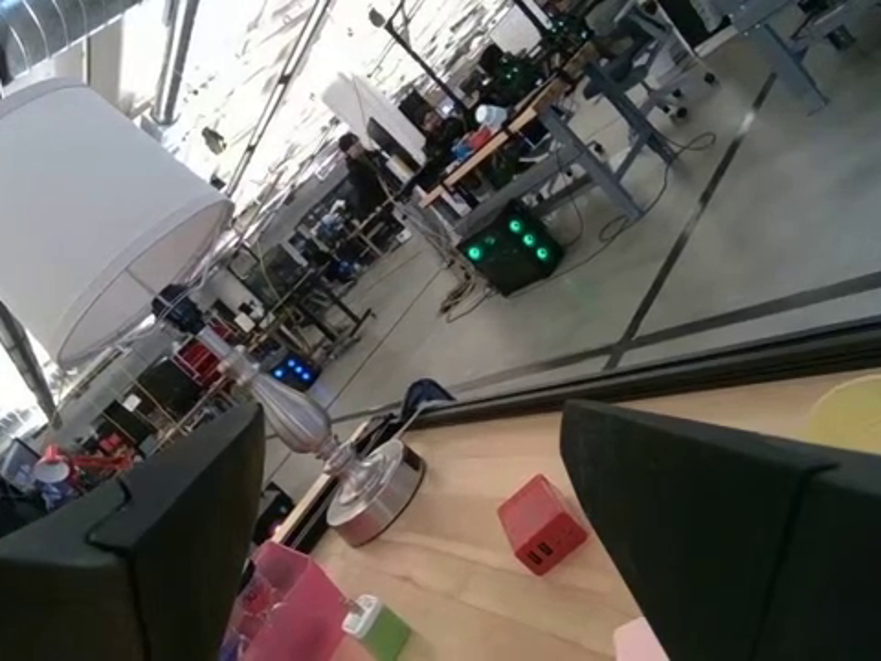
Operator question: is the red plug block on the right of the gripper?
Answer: Yes.
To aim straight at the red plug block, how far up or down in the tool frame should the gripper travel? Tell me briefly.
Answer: Just 209 mm down.
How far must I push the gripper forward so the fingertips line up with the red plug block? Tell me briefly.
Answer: 225 mm.
